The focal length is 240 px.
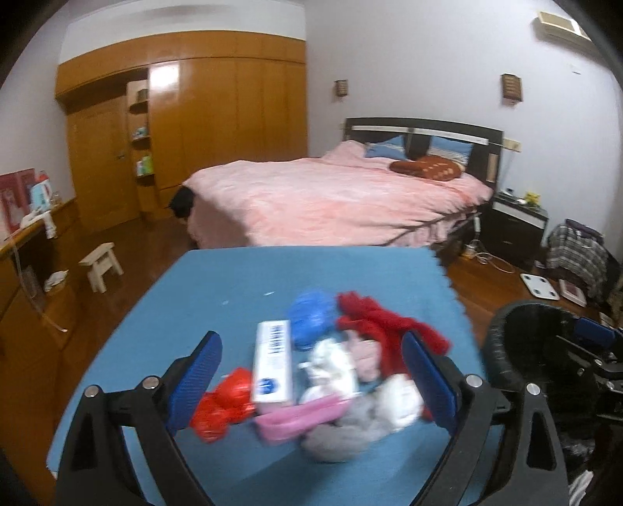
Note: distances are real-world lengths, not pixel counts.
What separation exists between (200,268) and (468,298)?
127.2 centimetres

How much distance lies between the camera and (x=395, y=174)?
1474 mm

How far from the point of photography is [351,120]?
2.581m

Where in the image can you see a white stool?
[102, 268]

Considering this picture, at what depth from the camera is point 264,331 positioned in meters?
0.247

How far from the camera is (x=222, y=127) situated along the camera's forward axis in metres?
2.532

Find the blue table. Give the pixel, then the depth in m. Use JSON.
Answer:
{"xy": [218, 280], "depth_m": 0.432}

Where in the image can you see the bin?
(506, 335)

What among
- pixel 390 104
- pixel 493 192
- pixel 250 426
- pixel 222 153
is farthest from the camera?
pixel 222 153

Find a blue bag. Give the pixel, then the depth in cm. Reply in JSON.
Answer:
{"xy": [312, 317], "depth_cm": 28.5}

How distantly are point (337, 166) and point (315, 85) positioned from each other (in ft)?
7.056

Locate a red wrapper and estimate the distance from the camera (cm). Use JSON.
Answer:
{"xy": [222, 405], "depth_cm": 18.8}

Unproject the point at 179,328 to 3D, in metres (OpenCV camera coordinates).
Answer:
(-0.202, 0.097, 0.316)

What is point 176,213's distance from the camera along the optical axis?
1628 millimetres

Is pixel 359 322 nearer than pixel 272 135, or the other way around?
pixel 359 322

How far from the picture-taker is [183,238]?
195.2 cm

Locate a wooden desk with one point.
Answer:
(23, 249)

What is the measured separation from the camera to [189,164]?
2494 mm

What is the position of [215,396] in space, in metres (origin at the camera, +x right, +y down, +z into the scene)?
(-0.092, 0.125, 0.191)

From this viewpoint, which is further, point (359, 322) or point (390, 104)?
point (390, 104)

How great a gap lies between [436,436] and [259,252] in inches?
18.74

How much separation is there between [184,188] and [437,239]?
1.705 meters

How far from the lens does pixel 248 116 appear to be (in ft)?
8.747
